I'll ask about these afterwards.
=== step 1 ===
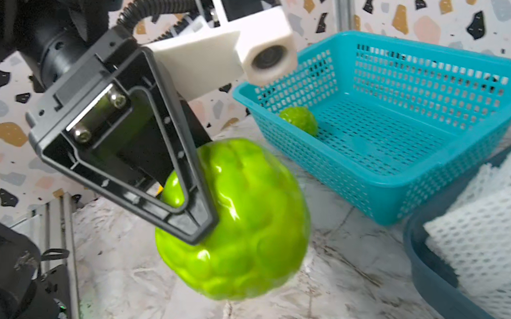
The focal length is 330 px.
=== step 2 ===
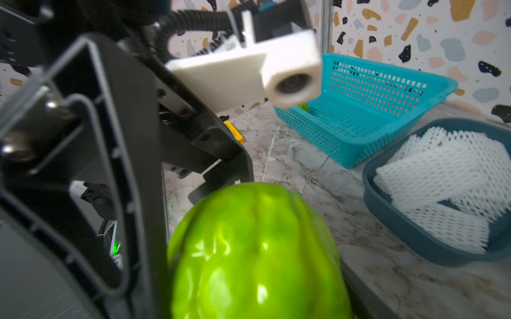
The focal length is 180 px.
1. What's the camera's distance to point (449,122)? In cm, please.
~32.4 cm
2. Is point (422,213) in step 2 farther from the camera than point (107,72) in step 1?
yes
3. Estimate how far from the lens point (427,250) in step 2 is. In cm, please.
~23.0 cm
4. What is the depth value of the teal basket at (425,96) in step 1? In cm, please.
~54.6 cm
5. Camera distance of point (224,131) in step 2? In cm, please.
~11.7 cm
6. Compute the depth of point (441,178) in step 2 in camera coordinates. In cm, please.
~24.1 cm
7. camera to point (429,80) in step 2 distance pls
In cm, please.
~36.1 cm
